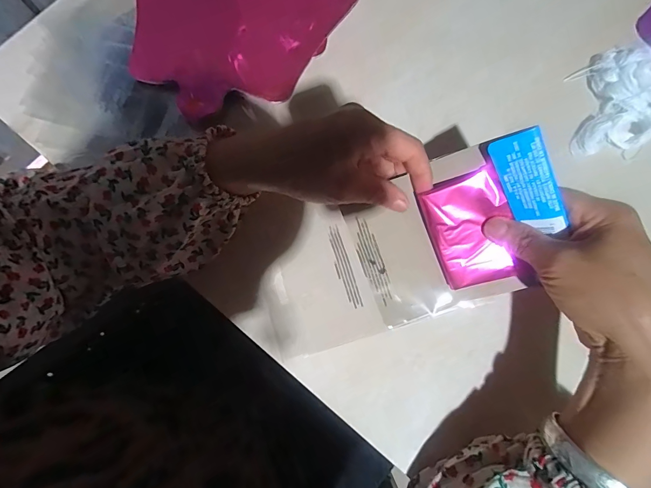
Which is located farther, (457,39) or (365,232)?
(457,39)

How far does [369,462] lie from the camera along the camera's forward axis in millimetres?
466

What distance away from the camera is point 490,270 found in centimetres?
26.1

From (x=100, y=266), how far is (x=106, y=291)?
0.090ft

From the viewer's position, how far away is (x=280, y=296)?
296mm

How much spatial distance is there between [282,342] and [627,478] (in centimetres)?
22.3

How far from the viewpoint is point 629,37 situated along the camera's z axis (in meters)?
0.35

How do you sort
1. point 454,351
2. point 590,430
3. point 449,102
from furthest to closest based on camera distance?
point 449,102
point 454,351
point 590,430

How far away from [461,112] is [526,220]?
0.536ft

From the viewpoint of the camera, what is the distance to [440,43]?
359 millimetres

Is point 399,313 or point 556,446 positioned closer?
point 556,446

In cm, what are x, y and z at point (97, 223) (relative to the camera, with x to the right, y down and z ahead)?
(-16.1, -1.5, 24.5)

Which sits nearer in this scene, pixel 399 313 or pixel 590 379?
pixel 590 379

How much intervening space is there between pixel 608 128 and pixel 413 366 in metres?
0.27

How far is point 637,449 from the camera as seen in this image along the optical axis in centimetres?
17.5

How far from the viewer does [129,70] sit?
0.35m

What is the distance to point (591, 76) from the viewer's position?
1.112 ft

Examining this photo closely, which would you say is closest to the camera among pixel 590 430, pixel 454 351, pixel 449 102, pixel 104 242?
pixel 590 430

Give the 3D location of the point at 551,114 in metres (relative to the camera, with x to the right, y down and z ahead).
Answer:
(0.223, -0.128, 0.343)

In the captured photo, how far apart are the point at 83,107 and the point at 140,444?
31.6cm

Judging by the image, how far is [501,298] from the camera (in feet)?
0.96

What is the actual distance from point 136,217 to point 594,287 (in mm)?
285

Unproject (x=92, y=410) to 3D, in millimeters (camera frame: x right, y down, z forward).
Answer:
(-178, 128, 265)
